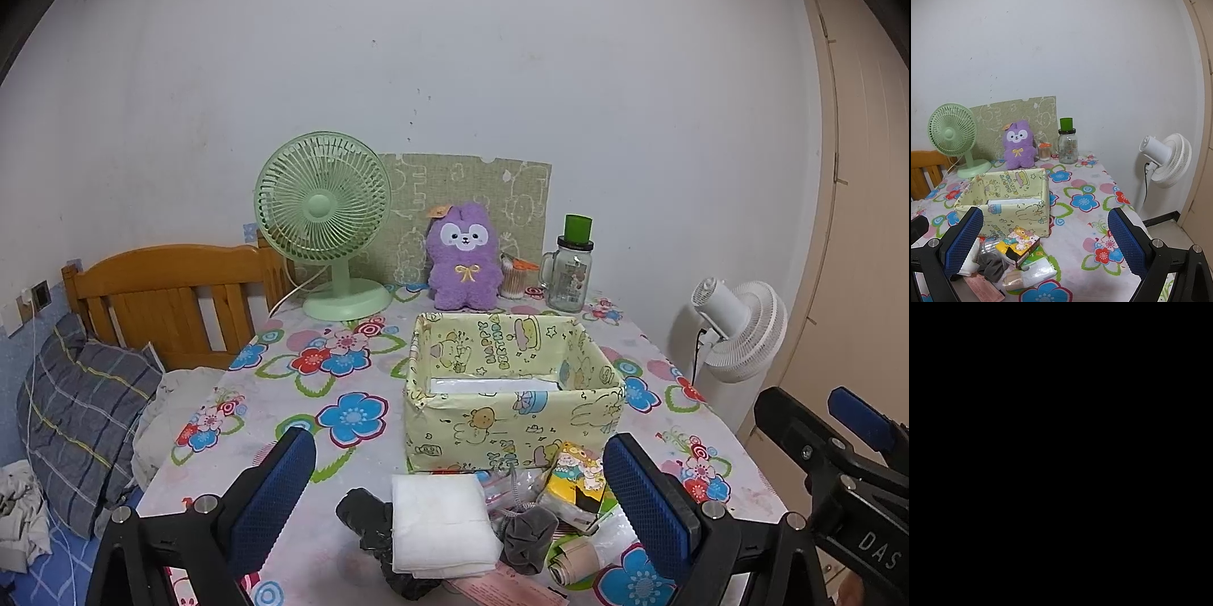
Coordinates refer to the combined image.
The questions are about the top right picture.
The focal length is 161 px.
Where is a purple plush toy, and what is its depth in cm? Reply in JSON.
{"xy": [1018, 148], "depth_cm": 65.8}
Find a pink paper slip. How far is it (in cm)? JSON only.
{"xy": [983, 293], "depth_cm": 19.4}
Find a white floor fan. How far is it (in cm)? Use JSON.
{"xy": [1166, 160], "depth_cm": 60.5}
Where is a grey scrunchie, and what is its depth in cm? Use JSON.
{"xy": [991, 265], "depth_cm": 21.7}
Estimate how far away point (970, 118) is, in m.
0.54
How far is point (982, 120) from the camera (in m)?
0.73
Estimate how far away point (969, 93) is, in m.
0.67
